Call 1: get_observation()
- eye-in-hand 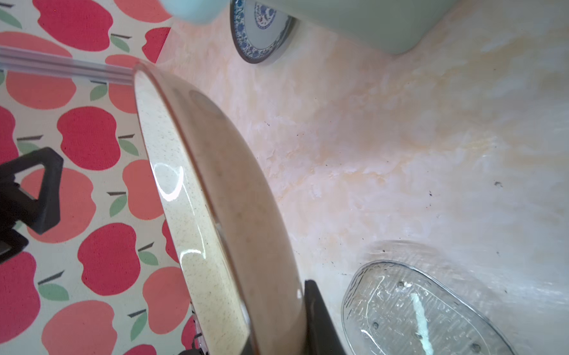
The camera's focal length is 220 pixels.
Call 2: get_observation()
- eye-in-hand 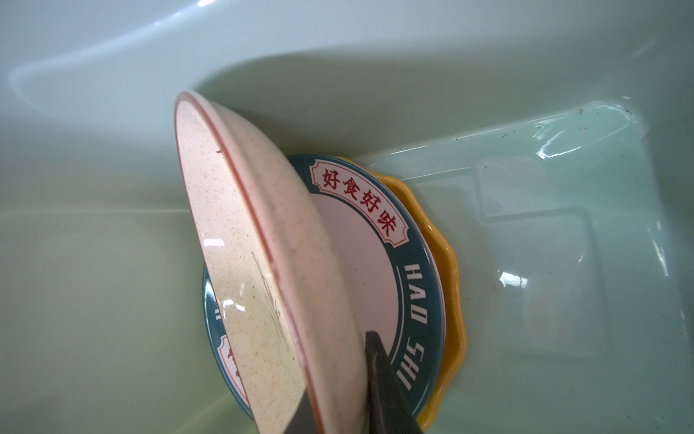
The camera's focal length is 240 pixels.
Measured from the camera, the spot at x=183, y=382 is 186 millimetres away.
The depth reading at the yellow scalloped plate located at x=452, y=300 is 147 millimetres.
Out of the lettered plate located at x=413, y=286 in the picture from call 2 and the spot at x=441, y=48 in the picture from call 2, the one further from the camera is the lettered plate located at x=413, y=286 in the picture from call 2.
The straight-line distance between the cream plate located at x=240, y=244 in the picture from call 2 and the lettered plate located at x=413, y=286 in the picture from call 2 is 112 millimetres.
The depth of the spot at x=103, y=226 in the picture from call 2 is 154 millimetres.
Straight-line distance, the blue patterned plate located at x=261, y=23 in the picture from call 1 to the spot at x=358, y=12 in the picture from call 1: 252 millimetres.
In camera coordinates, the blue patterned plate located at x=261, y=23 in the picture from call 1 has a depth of 317 millimetres.
